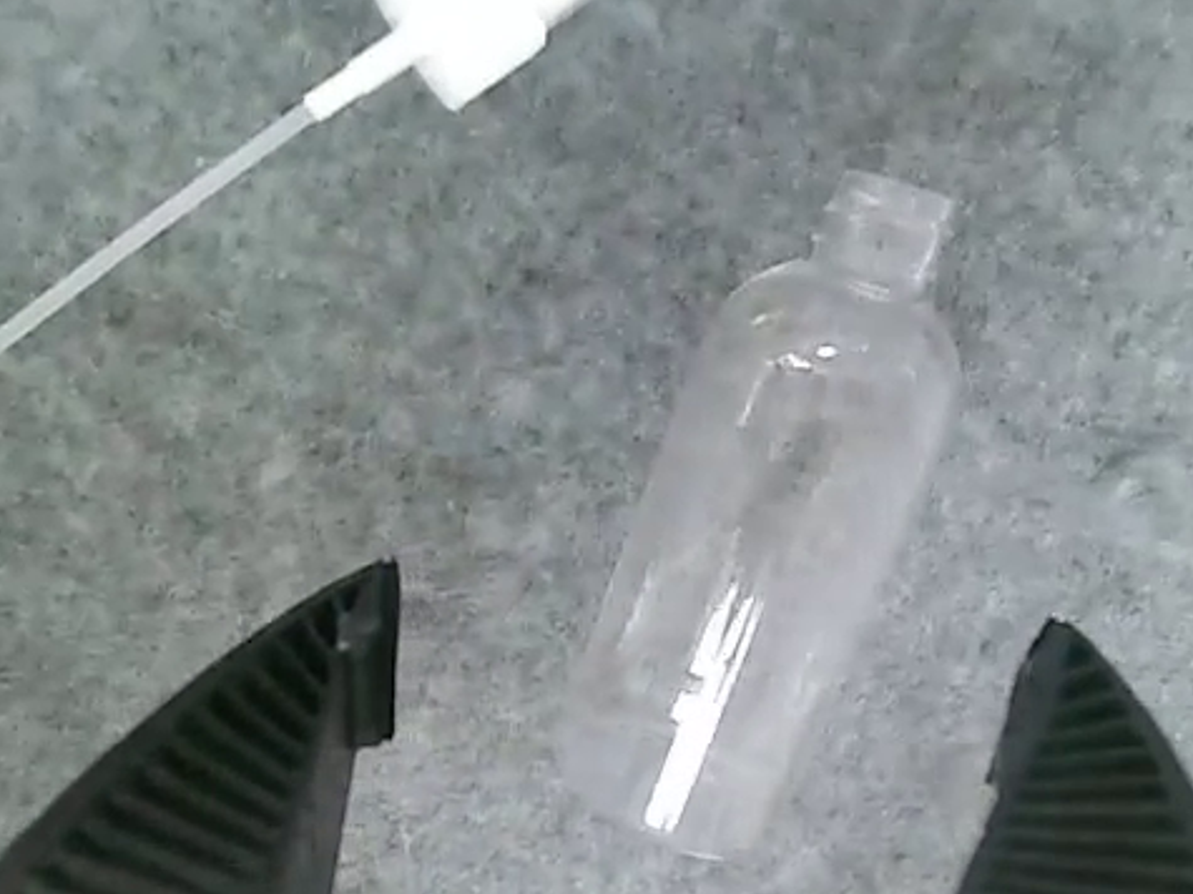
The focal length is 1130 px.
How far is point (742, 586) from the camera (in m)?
0.22
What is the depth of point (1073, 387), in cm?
22.5
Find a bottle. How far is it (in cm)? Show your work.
Pixel: (820, 395)
Edge pixels: (644, 829), (906, 187)
Apparent span = sqrt((906 - 644)^2 + (829 - 187)^2) = 693 px
Real span ≈ 13.7 cm
Depth = focal length * real span / apparent span = 1130 * 13.7 / 693 = 22.3 cm
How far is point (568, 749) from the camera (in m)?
0.22
